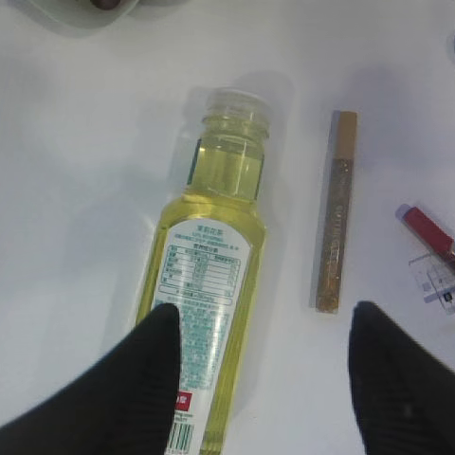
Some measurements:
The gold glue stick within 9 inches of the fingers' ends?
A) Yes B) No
A) Yes
